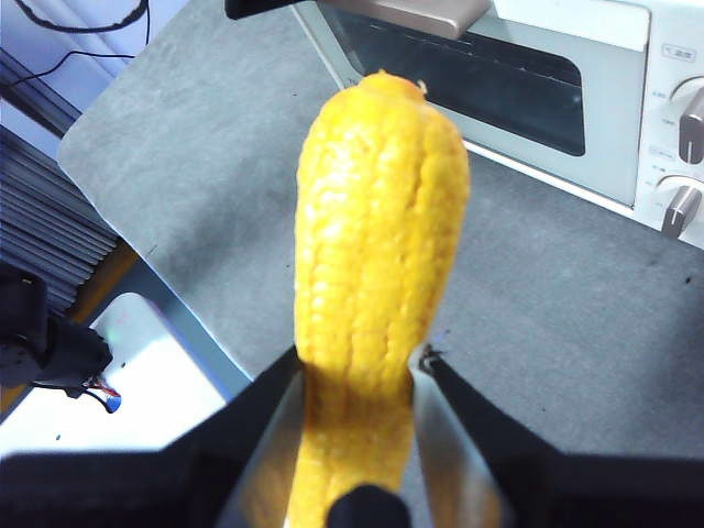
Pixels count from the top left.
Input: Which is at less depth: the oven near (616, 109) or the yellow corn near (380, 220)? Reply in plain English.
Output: Pretty sure it's the yellow corn.
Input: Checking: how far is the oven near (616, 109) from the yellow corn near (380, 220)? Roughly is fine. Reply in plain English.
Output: I get 9 inches.
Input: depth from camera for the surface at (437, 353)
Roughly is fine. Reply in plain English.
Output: The depth is 5 inches.
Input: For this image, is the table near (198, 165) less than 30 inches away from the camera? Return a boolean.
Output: true
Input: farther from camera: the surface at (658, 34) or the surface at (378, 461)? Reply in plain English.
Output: It would be the surface at (658, 34).
